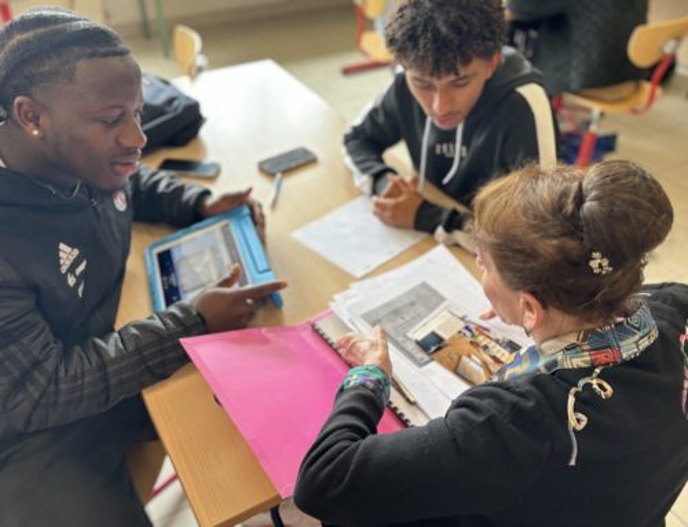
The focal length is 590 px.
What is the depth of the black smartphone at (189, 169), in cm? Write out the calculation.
Opposite edges: (159, 164), (220, 171)
Real size across the line of sight ≈ 15.8 cm
Size in the image = √((220 - 159)² + (171 - 164)²) = 61 px
Distance = focal length · real size / size in the image = 590 · 15.8 / 61 = 152.8 cm
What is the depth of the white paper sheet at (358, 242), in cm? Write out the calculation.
Opposite edges: (292, 233), (424, 236)
Real size across the line of sight ≈ 28.5 cm
Size in the image = √((424 - 292)² + (236 - 233)²) = 132 px
Distance = focal length · real size / size in the image = 590 · 28.5 / 132 = 127.4 cm
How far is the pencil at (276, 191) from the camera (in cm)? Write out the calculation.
Opposite edges: (279, 172), (271, 210)
Real size across the line of sight ≈ 9.5 cm
Size in the image = √((279 - 271)² + (210 - 172)²) = 39 px
Distance = focal length · real size / size in the image = 590 · 9.5 / 39 = 143.7 cm
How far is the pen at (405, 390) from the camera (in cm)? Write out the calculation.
Opposite edges: (392, 378), (416, 404)
Real size across the line of sight ≈ 5.5 cm
Size in the image = √((416 - 392)² + (404 - 378)²) = 35 px
Distance = focal length · real size / size in the image = 590 · 5.5 / 35 = 92.7 cm
